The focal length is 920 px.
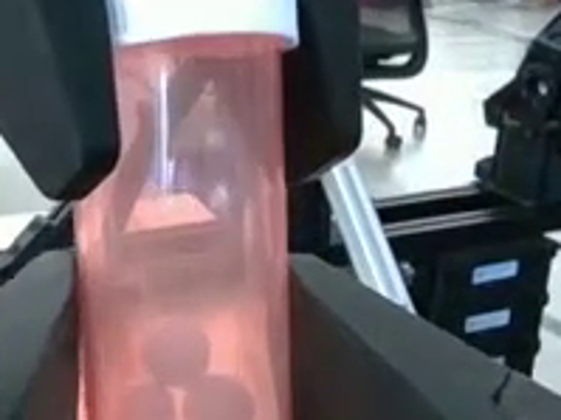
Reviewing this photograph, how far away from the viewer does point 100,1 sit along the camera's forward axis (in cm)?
8.9

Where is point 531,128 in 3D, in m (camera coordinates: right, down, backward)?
(0.207, -0.071, -0.822)

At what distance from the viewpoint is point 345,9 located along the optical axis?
0.366 feet

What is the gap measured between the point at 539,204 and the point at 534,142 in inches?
2.08

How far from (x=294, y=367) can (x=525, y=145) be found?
758 millimetres

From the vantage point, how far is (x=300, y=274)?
102 mm

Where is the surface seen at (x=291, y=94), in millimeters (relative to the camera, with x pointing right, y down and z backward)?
(1, -14, -111)

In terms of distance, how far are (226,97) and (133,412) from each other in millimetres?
34

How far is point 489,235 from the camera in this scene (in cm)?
79.2

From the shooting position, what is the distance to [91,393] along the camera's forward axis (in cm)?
9.9

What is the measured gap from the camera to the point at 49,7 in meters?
0.088

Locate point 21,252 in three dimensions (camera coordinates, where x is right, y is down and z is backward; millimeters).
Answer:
(-169, 28, -580)

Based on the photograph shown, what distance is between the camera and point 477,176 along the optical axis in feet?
2.866

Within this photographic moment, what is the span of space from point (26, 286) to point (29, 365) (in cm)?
1.9

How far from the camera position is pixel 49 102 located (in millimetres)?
89

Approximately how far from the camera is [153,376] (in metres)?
0.096
